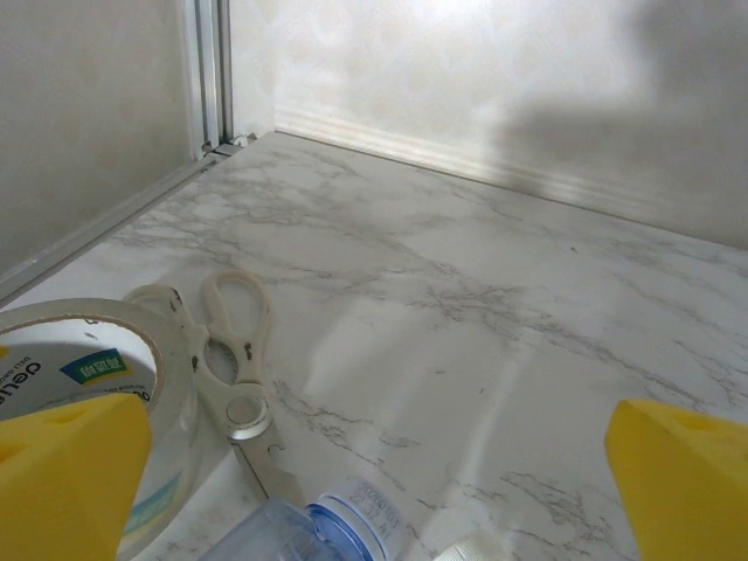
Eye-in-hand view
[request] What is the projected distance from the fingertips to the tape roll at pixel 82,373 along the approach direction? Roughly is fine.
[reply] roughly 88 millimetres
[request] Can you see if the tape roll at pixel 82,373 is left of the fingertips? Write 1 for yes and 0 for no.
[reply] 1
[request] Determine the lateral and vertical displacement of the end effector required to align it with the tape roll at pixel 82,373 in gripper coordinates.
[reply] left 135 millimetres, then down 67 millimetres
